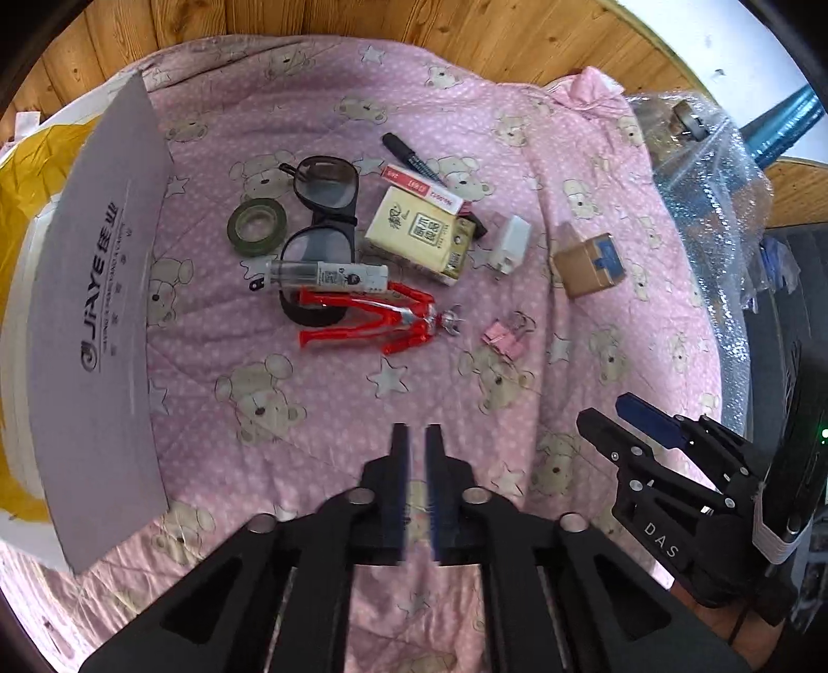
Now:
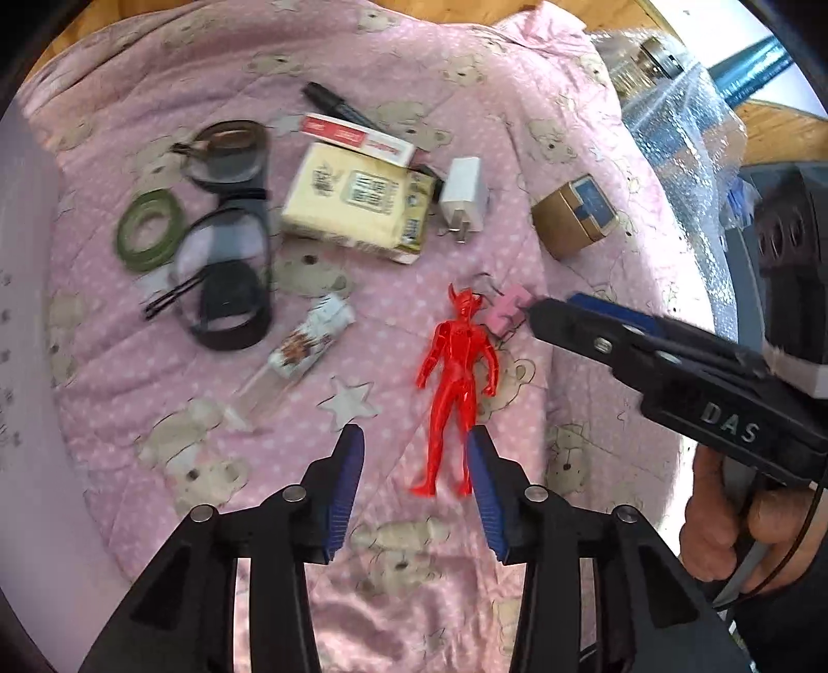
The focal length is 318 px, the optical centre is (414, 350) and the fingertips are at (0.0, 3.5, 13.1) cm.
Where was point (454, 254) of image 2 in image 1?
[481, 283]
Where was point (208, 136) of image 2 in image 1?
[308, 163]
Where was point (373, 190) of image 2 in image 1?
[430, 229]
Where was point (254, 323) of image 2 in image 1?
[332, 310]
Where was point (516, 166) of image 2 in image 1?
[544, 220]
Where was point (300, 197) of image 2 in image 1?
[378, 227]
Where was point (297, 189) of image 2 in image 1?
[376, 220]
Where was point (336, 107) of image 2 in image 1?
[407, 157]
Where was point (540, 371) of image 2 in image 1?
[537, 381]
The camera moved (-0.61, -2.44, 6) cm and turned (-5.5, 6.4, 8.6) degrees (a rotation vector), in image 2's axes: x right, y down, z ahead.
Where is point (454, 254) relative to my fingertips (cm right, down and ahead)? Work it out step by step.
Same point in image 1: (481, 283)
Lens distortion: too large to triangulate
Depth ~ 19.1 cm
Right of the camera ~ 2.5 cm
Down from the camera ~ -6.0 cm
Offset = (right, down, depth) - fingertips = (2.5, -6.0, 19.1) - (0.0, 3.5, 13.1) = (2.5, -9.5, 6.0) cm
Is that point where the fingertips would close? no
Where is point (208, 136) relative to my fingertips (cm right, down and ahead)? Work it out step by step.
Same point in image 1: (308, 163)
Lens distortion: too large to triangulate
Depth ~ 13.0 cm
Right of the camera ~ -12.6 cm
Down from the camera ~ -13.1 cm
Offset = (right, down, depth) - fingertips = (-12.6, -13.1, 13.0) - (0.0, 3.5, 13.1) = (-12.6, -16.6, -0.1) cm
Is that point where the fingertips would close? no
